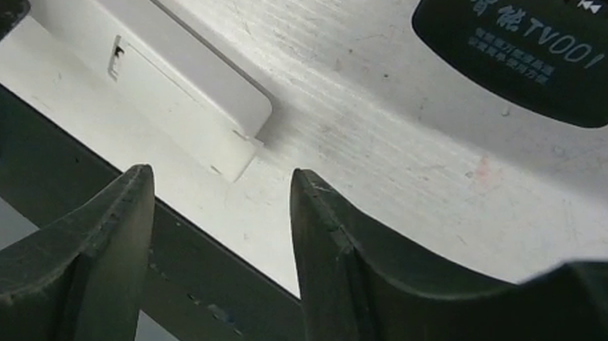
**Gripper aimed at the remote at pixel (540,5), within 4.7 centimeters?
A) No B) Yes**
A) No

